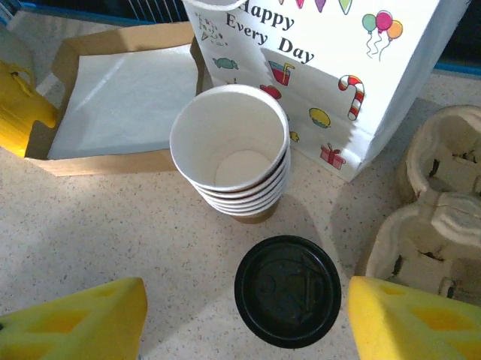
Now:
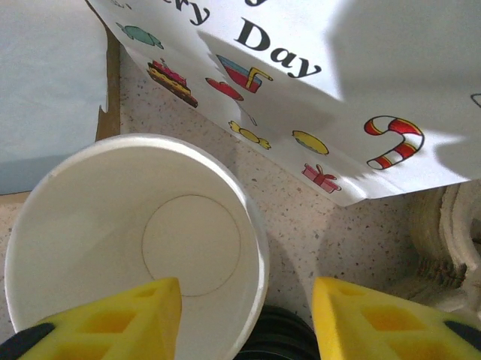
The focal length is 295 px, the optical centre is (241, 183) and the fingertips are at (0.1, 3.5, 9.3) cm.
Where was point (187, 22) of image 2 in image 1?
[256, 44]
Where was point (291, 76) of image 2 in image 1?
[302, 63]
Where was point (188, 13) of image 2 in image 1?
[257, 39]
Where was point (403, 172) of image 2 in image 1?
[364, 116]
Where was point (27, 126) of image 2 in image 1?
[143, 125]
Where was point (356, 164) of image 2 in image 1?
[344, 123]
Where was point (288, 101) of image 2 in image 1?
[304, 83]
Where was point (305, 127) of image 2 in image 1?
[314, 102]
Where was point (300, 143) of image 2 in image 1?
[315, 123]
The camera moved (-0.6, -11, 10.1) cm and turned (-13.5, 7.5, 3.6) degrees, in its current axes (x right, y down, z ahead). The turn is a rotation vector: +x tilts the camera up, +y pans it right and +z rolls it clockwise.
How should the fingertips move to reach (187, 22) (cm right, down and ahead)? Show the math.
Match in image 1: (256, 44)
Lens distortion: small
Corrected for the turn = (256, 44) rotated by (13.5, -7.5, -3.6) degrees = (204, -54)
Shift in y = -54 − 22 = -76 px
Pixels from centre = -54 − 183 = -237 px
Depth = (focal length × move down − pixels from centre × move ahead) / shift = (295 × (-11) − (-237) × 10.1) / (-76) = (-3245 − (-2393.7)) / (-76) = -851.3 / (-76) = 11.2 cm
Right of the camera = (x − centre x) × depth / focal length = (187 − 241) × 11.2 / 295 = -2.1 cm
Down from the camera = (y − centre y) × depth / focal length = (22 − 183) × 11.2 / 295 = -6.1 cm
Offset = (right, down, depth) − fingertips = (-2.1, -6.1, 11.2) − (0.1, 3.5, 9.3) = (-2.2, -9.6, 1.9) cm
Between the fingers? no
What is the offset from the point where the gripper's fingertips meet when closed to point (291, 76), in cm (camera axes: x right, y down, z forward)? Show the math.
Match in image 1: (302, 63)
Lens distortion: small
Corrected for the turn = (302, 63) rotated by (13.5, -7.5, -3.6) degrees = (257, -28)
Shift in y = -28 − 76 = -104 px
Pixels from centre = -28 − 183 = -211 px
Depth = (focal length × move down − pixels from centre × move ahead) / shift = (295 × (-11) − (-211) × 10.1) / (-104) = (-3245 − (-2131.1)) / (-104) = -1113.9 / (-104) = 10.7 cm
Right of the camera = (x − centre x) × depth / focal length = (291 − 241) × 10.7 / 295 = 1.8 cm
Down from the camera = (y − centre y) × depth / focal length = (76 − 183) × 10.7 / 295 = -3.9 cm
Offset = (right, down, depth) − fingertips = (1.8, -3.9, 10.7) − (0.1, 3.5, 9.3) = (1.7, -7.4, 1.4) cm
Between the fingers? no
